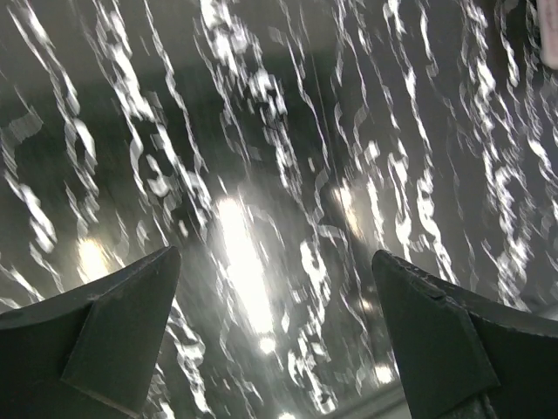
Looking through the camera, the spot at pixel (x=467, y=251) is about 46 cm away.
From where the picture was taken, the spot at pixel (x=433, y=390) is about 9 cm away.
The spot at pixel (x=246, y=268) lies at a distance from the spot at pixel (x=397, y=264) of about 26 cm.
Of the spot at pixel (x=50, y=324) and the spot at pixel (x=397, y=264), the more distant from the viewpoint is the spot at pixel (x=397, y=264).
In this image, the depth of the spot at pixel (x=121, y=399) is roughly 10 cm.
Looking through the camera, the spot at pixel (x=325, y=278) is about 40 cm away.
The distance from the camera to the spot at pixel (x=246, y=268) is 37 cm.
